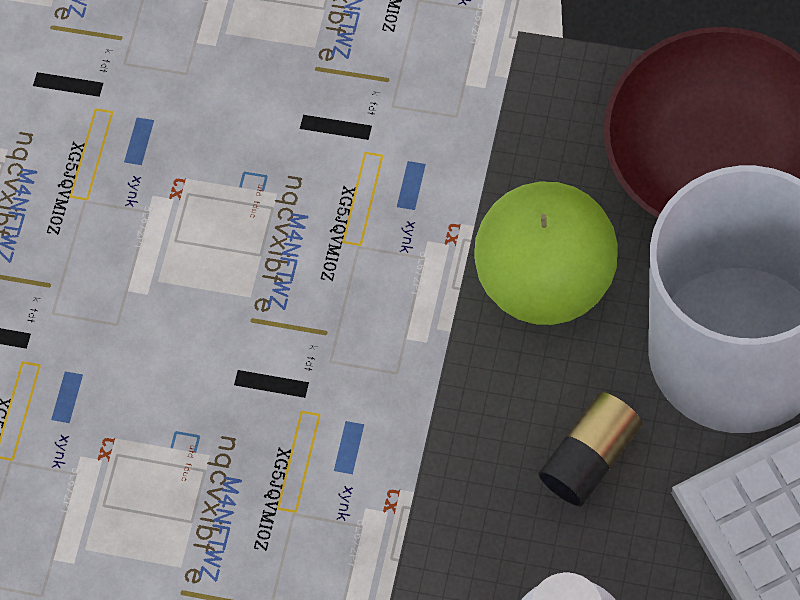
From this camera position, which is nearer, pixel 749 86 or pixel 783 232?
pixel 783 232

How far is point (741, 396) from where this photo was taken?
125.4 cm

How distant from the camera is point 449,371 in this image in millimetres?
1323

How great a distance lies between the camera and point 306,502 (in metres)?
2.285

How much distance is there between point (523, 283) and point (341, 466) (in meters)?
1.032

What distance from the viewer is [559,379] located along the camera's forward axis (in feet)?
4.320

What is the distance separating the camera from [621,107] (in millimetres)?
1349

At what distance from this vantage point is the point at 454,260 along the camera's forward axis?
93.04 inches

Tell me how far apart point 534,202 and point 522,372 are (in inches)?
3.48

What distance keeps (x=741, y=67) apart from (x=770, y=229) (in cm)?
11.7

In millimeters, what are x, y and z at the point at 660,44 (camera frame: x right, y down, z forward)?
(131, -128, 1354)

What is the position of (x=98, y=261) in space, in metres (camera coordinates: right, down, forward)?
(-0.267, -0.034, 2.390)

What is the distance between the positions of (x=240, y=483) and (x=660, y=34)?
0.770m

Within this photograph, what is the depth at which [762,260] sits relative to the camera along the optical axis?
1.316 m

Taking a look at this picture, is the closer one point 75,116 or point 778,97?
point 778,97

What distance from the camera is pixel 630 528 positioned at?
1.284 meters
